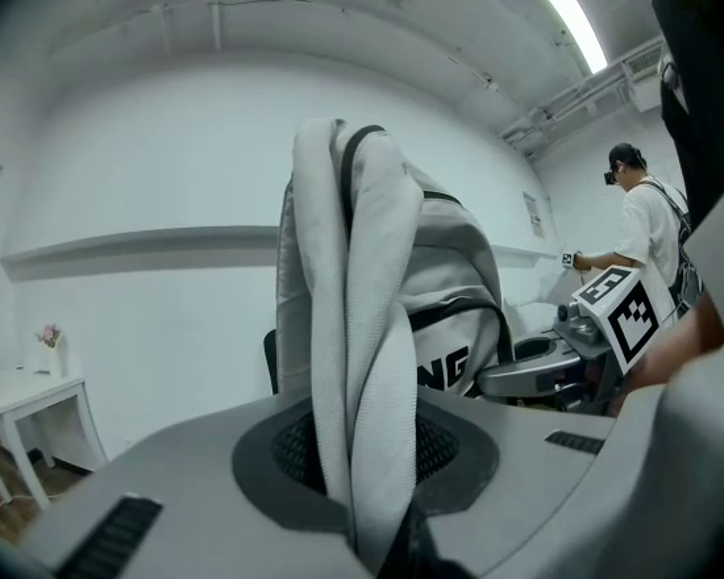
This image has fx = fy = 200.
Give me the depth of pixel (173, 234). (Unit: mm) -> 634
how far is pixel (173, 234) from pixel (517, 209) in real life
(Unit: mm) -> 2633
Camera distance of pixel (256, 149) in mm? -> 738
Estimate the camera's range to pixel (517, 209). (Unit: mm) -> 1627
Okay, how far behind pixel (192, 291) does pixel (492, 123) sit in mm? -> 856
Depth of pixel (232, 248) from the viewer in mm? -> 822
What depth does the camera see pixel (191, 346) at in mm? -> 714
